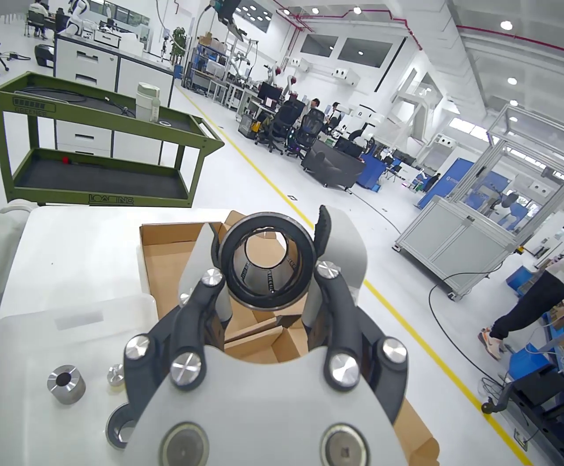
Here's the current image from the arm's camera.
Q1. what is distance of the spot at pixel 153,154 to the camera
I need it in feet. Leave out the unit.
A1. 6

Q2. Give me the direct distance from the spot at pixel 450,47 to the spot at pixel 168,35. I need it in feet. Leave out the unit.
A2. 21

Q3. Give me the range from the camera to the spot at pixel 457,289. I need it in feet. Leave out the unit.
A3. 8

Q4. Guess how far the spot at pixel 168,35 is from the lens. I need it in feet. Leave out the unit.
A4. 16

